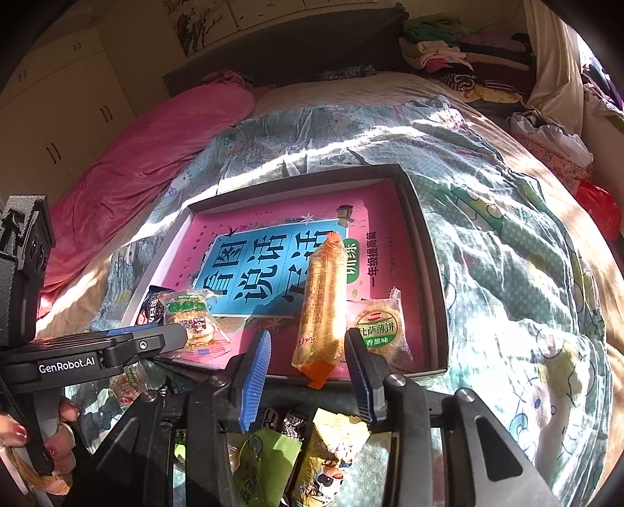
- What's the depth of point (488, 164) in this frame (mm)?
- 264 millimetres.
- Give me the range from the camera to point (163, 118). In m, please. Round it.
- 0.56 metres.
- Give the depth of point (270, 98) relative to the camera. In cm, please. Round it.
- 106 centimetres.
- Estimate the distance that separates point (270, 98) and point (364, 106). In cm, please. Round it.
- 91 centimetres.
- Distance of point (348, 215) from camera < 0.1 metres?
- No.
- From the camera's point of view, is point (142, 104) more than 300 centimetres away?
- No.
